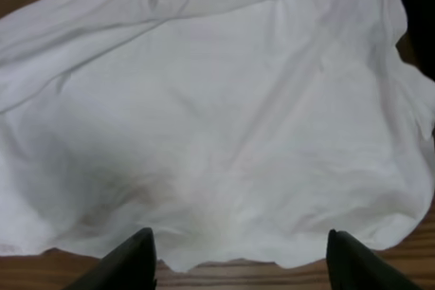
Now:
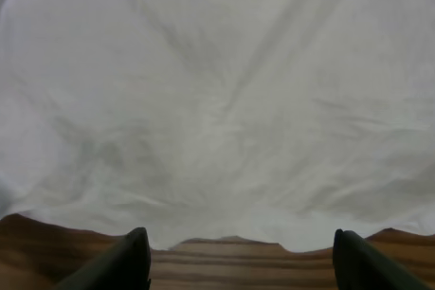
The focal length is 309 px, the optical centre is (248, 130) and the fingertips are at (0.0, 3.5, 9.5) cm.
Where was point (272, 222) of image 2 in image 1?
[268, 244]
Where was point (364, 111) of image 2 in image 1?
[328, 158]
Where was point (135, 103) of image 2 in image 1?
[161, 156]
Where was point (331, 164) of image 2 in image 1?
[309, 197]
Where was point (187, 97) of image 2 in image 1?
[201, 150]
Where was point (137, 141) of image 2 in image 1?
[162, 185]
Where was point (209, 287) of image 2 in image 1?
out of view
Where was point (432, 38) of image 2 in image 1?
[368, 109]
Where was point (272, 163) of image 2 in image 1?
[267, 198]
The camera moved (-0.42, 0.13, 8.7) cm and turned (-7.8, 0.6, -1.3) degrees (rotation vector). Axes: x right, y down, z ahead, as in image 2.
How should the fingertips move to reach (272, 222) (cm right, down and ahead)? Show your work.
Same point in image 1: (268, 244)
Lens distortion: small
Corrected for the turn = (268, 244) rotated by (7.8, -0.6, 1.3) degrees = (262, 199)
Shift in y = 199 - 222 = -23 px
Pixels from centre = 199 - 130 = 69 px
Depth = (focal length × move down - pixels from centre × move ahead) / shift = (309 × 0.13 - 69 × 8.7) / (-23) = (40.17 - 600.3) / (-23) = -560.13 / (-23) = 24.4 cm
Right of the camera = (x - centre x) × depth / focal length = (272 - 248) × 24.4 / 309 = 1.9 cm
Down from the camera = (y - centre y) × depth / focal length = (222 - 130) × 24.4 / 309 = 7.3 cm
Offset = (right, down, depth) - fingertips = (1.9, 7.3, 24.4) - (0.0, 3.5, 9.5) = (1.9, 3.8, 14.9) cm
If I closed now, would that point be between the fingertips? no
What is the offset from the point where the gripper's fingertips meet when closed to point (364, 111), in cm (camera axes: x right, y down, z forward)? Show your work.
Same point in image 1: (328, 158)
Lens distortion: small
Corrected for the turn = (328, 158) rotated by (7.8, -0.6, 1.3) degrees = (324, 118)
Shift in x = 324 - 364 = -40 px
Pixels from centre = 324 - 248 = 76 px
Depth = (focal length × move right - pixels from centre × move ahead) / shift = (309 × (-0.42) - 76 × 8.7) / (-40) = (-129.78 - 661.2) / (-40) = -790.98 / (-40) = 19.8 cm
Right of the camera = (x - centre x) × depth / focal length = (364 - 248) × 19.8 / 309 = 7.4 cm
Down from the camera = (y - centre y) × depth / focal length = (111 - 130) × 19.8 / 309 = -1.2 cm
Offset = (right, down, depth) - fingertips = (7.4, -1.2, 19.8) - (0.0, 3.5, 9.5) = (7.4, -4.7, 10.3) cm
If I closed now, would that point be between the fingertips? no
